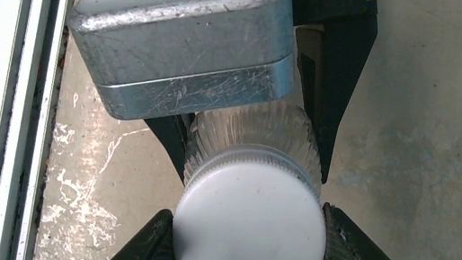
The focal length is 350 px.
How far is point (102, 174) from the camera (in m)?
0.296
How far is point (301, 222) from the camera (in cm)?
8.6
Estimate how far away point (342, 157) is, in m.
0.306
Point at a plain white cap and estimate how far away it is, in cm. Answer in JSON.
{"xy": [248, 242], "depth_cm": 8.6}
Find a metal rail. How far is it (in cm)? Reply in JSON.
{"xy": [11, 73], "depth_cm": 30.1}
